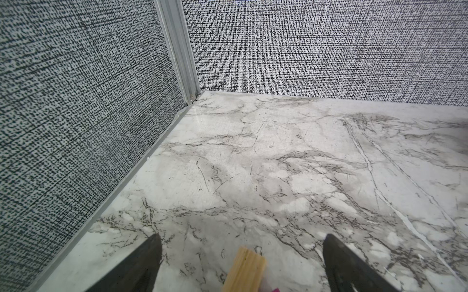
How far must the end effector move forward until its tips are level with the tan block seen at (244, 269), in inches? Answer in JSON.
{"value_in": 1.1}
